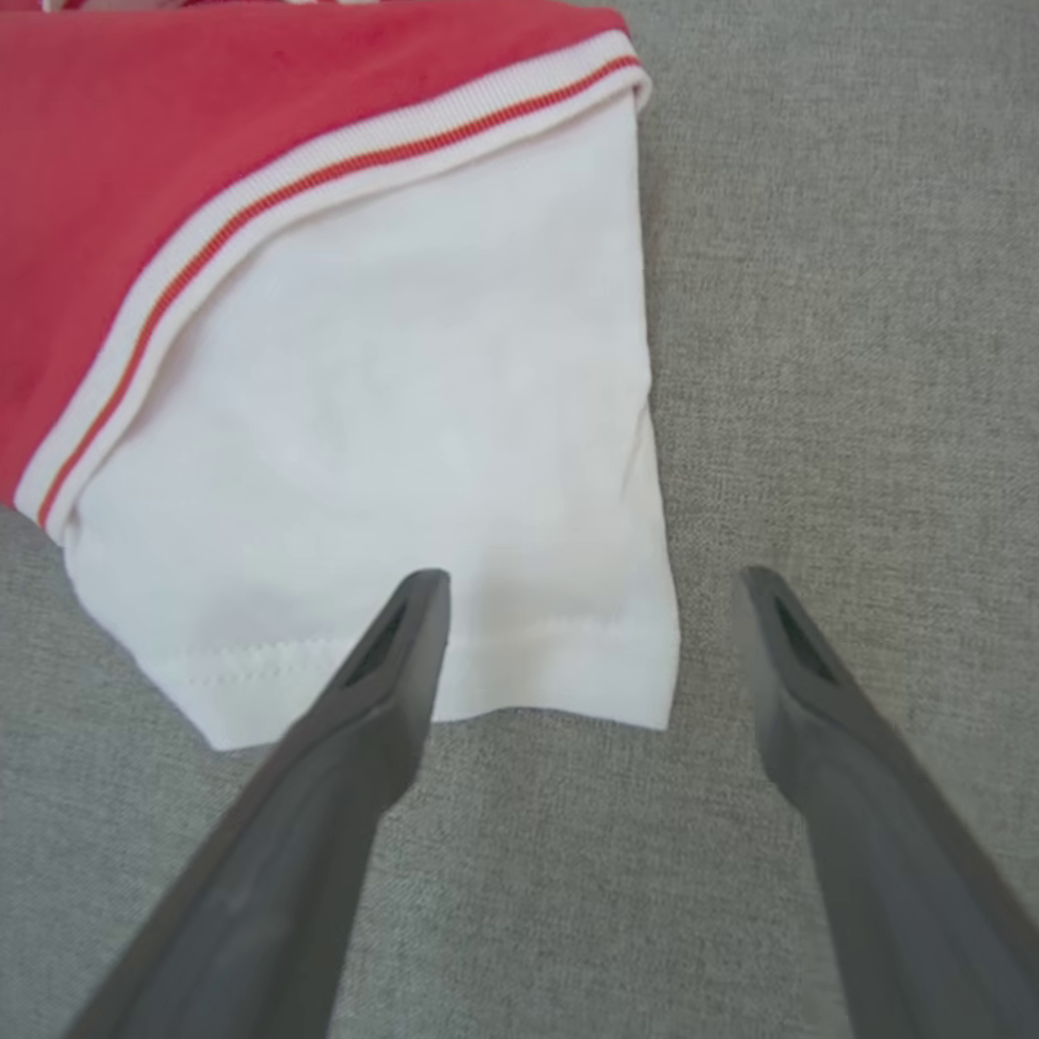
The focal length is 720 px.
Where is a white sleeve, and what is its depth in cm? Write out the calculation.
Pixel: (382, 429)
Edges: (110, 454), (650, 410)
Apparent span = √((650 - 110)² + (454 - 410)²) = 542 px
True span ≈ 10.5 cm
Distance from the camera = focal length × true span / apparent span = 720 × 10.5 / 542 = 13.9 cm
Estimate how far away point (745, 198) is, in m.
0.16
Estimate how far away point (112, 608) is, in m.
0.14
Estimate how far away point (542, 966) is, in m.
0.12
